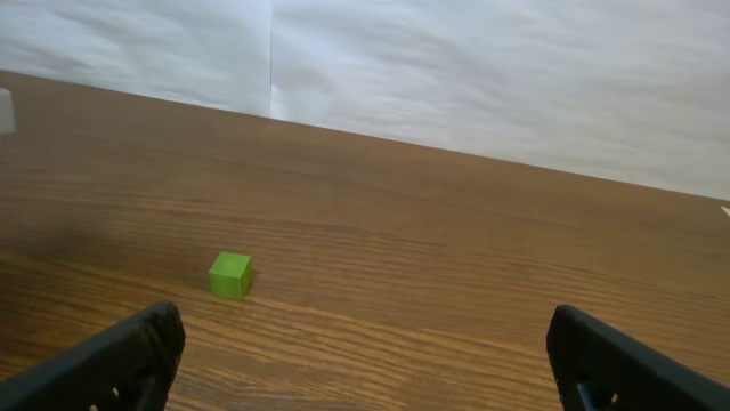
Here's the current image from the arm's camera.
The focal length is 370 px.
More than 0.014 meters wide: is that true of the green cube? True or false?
true
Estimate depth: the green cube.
0.306 meters
